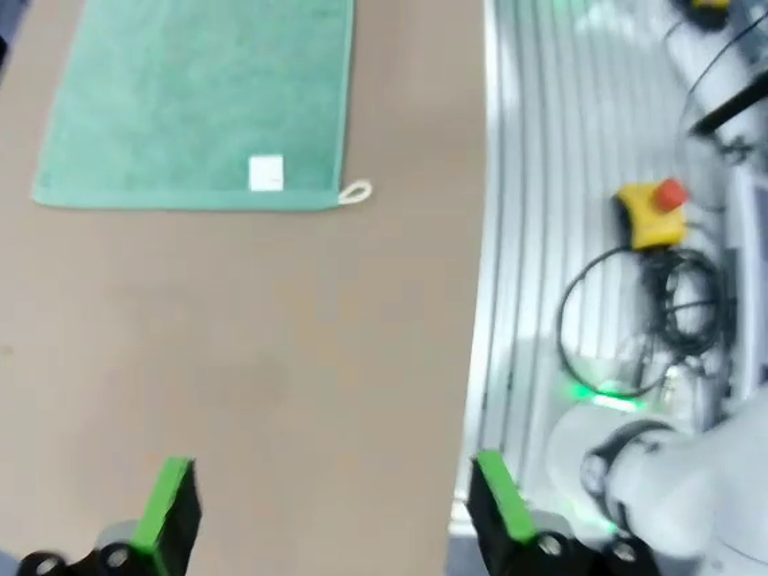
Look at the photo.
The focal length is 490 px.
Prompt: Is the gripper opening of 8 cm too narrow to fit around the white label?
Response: No

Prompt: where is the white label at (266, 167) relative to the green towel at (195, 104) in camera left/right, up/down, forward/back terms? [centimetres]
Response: Right by 7.8 cm; down by 7.7 cm; back by 0.6 cm

